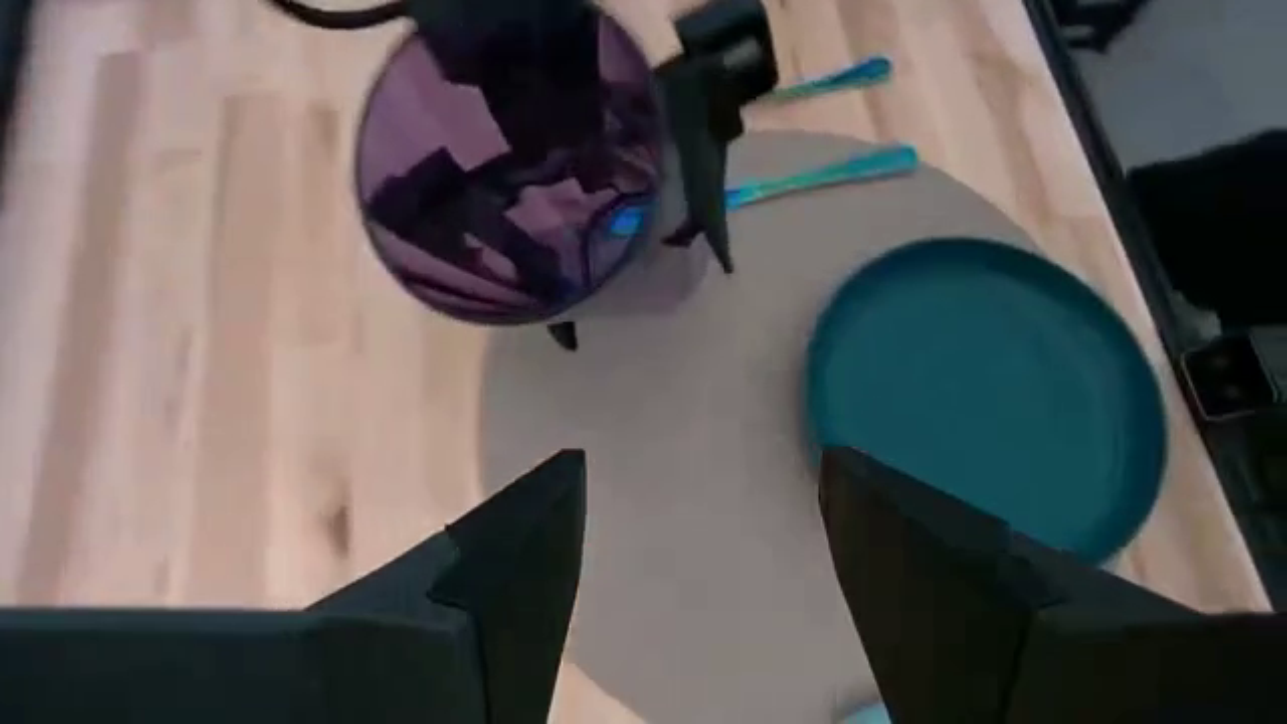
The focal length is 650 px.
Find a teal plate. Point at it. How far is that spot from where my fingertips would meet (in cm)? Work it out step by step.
Where the fingertips would meet: pixel (709, 483), depth ≈ 11.0 cm
Teal plate: pixel (980, 381), depth ≈ 38.2 cm
Forward = object depth − fingertip depth = 38.2 − 11.0 = 27.2 cm
Right of the fingertips ≈ 18.5 cm
Down from the fingertips ≈ -1.2 cm
Distance = √(forward² + right² + down²) = √(27.2² + 18.5² + (-1.2)²) = 32.9 cm
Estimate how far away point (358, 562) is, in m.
0.35
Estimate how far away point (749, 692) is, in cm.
33.6
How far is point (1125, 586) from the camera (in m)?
0.06
